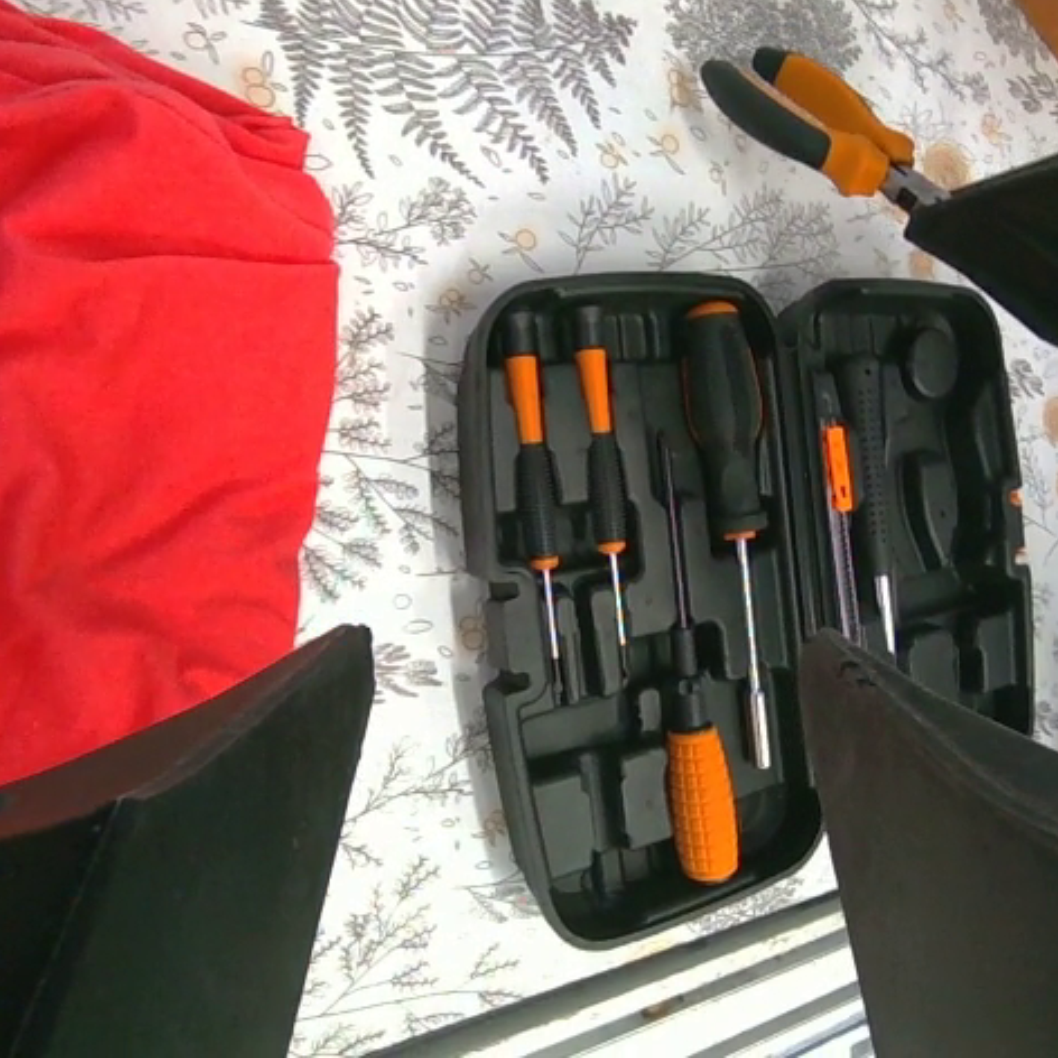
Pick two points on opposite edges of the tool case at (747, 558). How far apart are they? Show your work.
Real size ≈ 25.4 cm
Edge pixels: (720, 276), (778, 879)
Apparent size = √((778 - 720)² + (879 - 276)²) = 606 px
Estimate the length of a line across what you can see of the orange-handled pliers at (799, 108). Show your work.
Real size ≈ 10.6 cm
Edge pixels: (721, 60), (942, 197)
Apparent size = √((942 - 721)² + (197 - 60)²) = 260 px
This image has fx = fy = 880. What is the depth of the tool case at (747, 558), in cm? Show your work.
Depth = focal length · real size / apparent size = 880 · 25.4 / 606 = 36.9 cm
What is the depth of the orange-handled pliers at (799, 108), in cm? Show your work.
Depth = focal length · real size / apparent size = 880 · 10.6 / 260 = 35.9 cm
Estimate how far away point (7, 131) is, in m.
0.223
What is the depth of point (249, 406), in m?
0.269
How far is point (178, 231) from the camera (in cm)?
24.5
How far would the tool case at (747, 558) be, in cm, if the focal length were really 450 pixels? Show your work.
Depth = focal length · real size / apparent size = 450 · 25.4 / 606 = 18.9 cm
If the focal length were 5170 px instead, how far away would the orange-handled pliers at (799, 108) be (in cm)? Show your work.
Depth = focal length · real size / apparent size = 5170 · 10.6 / 260 = 210.8 cm
